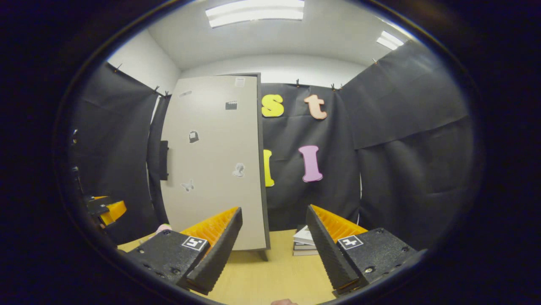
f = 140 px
What depth would a depth sensor at the camera report for the cabinet located at <211, 169>?
(A) 34 cm
(B) 20 cm
(A)

Relative to the camera, is the spot at <269, 59> nearer than the spot at <199, 89>?
(A) No
(B) Yes
(A)

Camera-to-spot at <362, 87> range?
(A) 498 cm
(B) 255 cm
(C) 130 cm
(D) 67 cm
(D)

What's the camera's distance to the spot at <226, 59>?
(A) 76 cm
(B) 125 cm
(B)

Tell me which of the spot at <370, 195> and the spot at <258, 141> is more distant from the lens.
(A) the spot at <258, 141>
(B) the spot at <370, 195>
(B)

How far into the scene is the spot at <304, 233>, counting from the camera?
(A) 50 cm
(B) 80 cm
(C) 128 cm
(A)

